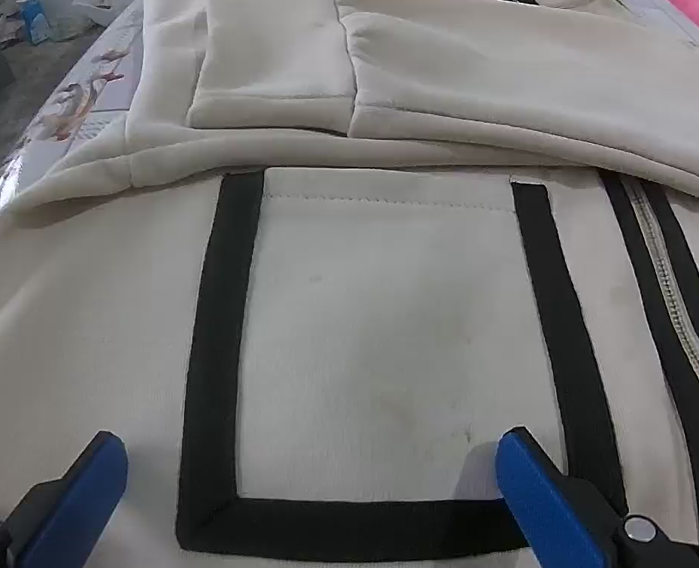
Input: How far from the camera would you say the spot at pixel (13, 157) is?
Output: Approx. 17 centimetres.
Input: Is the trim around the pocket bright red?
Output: No, the trim around the pocket is black.
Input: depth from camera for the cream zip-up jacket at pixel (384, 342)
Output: Approx. 13 centimetres.
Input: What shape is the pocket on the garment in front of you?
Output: The pocket is roughly rectangular.
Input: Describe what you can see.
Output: A cream garment with a black-trimmed pocket and a zip is laid out over a surface with a printed pattern, with your blue and black gripper fingers at the bottom of the view.
